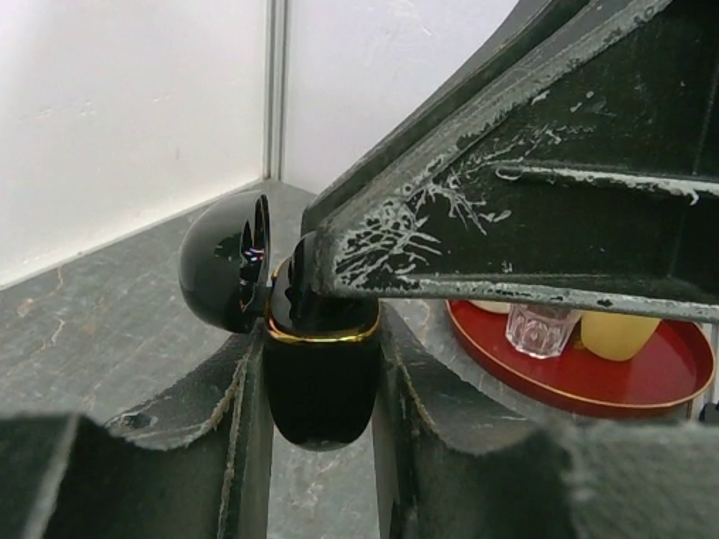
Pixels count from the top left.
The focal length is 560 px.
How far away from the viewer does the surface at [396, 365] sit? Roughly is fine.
The surface at [396, 365] has a depth from the camera of 104mm.
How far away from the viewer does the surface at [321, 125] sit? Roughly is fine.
The surface at [321, 125] has a depth from the camera of 954mm.
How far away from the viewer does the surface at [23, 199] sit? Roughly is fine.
The surface at [23, 199] has a depth from the camera of 653mm.
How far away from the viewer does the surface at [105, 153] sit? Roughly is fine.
The surface at [105, 153] has a depth from the camera of 729mm.
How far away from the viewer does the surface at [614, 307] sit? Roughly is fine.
The surface at [614, 307] has a depth from the camera of 105mm.
